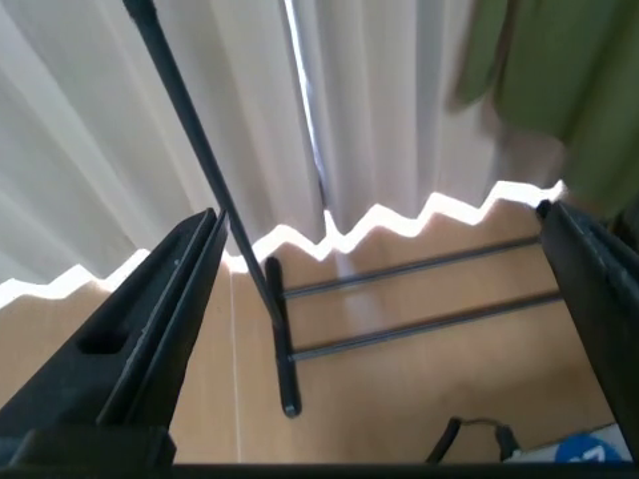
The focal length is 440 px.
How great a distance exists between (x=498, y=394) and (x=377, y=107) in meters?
0.656

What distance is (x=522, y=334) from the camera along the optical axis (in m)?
0.966

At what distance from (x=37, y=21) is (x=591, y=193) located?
0.888 meters

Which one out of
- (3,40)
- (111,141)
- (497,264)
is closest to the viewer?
(3,40)

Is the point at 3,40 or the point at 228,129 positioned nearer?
the point at 3,40

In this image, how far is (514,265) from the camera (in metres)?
1.062

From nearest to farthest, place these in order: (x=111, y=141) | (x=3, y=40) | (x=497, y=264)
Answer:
(x=3, y=40), (x=111, y=141), (x=497, y=264)

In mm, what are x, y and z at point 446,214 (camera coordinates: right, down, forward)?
(346, -68, 1173)

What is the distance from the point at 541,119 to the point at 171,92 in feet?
1.941

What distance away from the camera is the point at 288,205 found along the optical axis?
109.2cm

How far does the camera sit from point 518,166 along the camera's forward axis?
106.2 centimetres

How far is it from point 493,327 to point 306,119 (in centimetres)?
62.6

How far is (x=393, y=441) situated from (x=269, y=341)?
1.182 ft

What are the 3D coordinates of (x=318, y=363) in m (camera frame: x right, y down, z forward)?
(-0.001, 0.283, 0.998)

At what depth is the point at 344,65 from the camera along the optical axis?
786 millimetres

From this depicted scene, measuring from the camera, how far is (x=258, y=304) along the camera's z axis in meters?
1.110

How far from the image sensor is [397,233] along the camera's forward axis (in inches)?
45.95

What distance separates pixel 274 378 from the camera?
39.26 inches

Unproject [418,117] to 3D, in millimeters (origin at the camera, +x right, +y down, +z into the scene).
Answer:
(202, -249, 878)

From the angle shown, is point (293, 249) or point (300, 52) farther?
point (293, 249)

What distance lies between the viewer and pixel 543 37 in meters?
0.606

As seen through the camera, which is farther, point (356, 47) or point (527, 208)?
point (527, 208)

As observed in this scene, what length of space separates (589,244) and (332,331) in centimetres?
93.2
